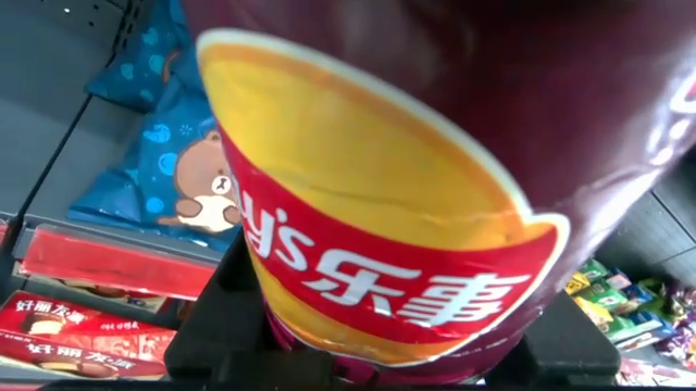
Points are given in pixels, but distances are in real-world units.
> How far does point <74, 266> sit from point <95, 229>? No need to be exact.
3 centimeters
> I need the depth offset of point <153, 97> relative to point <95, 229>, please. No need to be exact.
8 centimeters
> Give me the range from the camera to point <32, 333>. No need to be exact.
45 centimeters
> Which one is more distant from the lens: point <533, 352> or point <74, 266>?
Point <74, 266>
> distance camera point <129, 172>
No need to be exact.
30 centimeters
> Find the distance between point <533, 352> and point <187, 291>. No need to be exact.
33 centimeters
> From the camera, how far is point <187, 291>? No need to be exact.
34 centimeters
